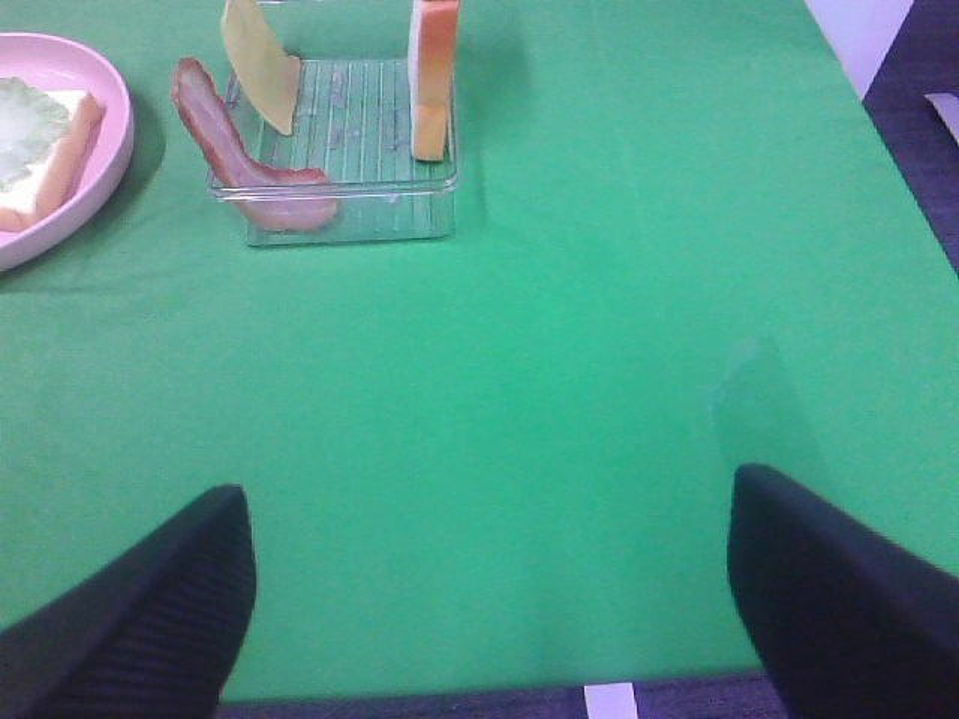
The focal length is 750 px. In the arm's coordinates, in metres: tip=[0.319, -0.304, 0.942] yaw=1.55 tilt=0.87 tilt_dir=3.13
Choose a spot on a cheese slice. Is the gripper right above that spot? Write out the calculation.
Cheese slice: pixel (435, 21)
Where the gripper would land: (472, 661)
Offset right in the image ≈ -0.019 m
Offset up in the image ≈ 0.295 m
Image right, in the arm's axes = (cos(yaw), sin(yaw)) = (cos(1.55), sin(1.55)) = (0.021, 1.000)
Image up, in the arm's axes = (-sin(yaw), cos(yaw)) = (-1.000, 0.021)
Move = offset right × image right + offset up × image up = -0.019 × (0.021, 1.000) + 0.295 × (-1.000, 0.021) = (-0.295, -0.013) m
New position = tip + move = (0.319, -0.304) + (-0.295, -0.013) = (0.024, -0.317) m
Length of the move = √((-0.295)² + (-0.013)²) = 0.295 m
Lined up (within 0.02 m)? 0.295 ≥ 0.02, so no
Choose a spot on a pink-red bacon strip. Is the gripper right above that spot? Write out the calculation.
Pink-red bacon strip: pixel (201, 108)
Where the gripper would land: (472, 661)
Offset right in the image ≈ -0.139 m
Offset up in the image ≈ 0.259 m
Image right, in the arm's axes = (cos(yaw), sin(yaw)) = (cos(1.55), sin(1.55)) = (0.021, 1.000)
Image up, in the arm's axes = (-sin(yaw), cos(yaw)) = (-1.000, 0.021)
Move = offset right × image right + offset up × image up = -0.139 × (0.021, 1.000) + 0.259 × (-1.000, 0.021) = (-0.262, -0.134) m
New position = tip + move = (0.319, -0.304) + (-0.262, -0.134) = (0.057, -0.438) m
Length of the move = √((-0.262)² + (-0.134)²) = 0.294 m
Lined up (within 0.02 m)? 0.294 ≥ 0.02, so no
